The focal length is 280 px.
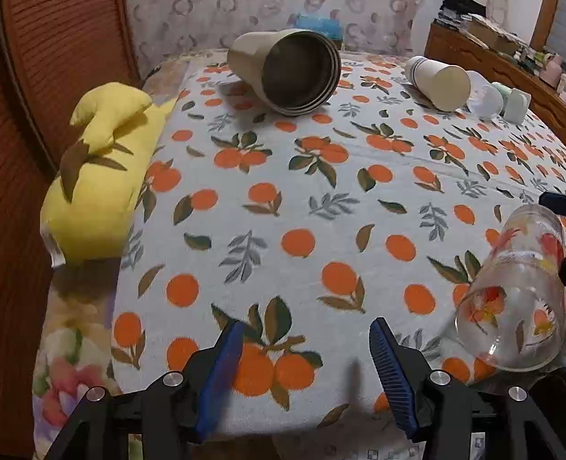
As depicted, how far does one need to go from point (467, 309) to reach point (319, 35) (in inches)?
10.21

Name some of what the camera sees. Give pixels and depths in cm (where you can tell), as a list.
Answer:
- yellow plush (97,178): 35.3 cm
- clear glass cup (518,291)
- orange-print cloth (308,200): 19.5 cm

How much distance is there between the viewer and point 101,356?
0.35m

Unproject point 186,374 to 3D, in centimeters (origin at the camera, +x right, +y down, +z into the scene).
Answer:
(-3.3, 4.7, 8.1)

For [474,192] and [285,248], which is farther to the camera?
[474,192]

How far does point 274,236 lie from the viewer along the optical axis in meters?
0.18

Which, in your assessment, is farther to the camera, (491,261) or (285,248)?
(285,248)

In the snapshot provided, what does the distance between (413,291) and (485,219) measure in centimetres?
10.9

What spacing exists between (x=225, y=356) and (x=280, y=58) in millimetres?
292

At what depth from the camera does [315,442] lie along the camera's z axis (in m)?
0.17

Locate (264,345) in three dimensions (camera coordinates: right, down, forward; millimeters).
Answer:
(-10, 59, 134)

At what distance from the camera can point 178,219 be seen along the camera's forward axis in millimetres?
186

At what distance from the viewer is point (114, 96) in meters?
0.42

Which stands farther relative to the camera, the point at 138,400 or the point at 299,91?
the point at 299,91

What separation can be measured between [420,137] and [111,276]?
0.52m

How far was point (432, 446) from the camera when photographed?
0.142 ft

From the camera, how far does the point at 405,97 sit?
1.053ft

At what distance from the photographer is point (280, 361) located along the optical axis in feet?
0.42
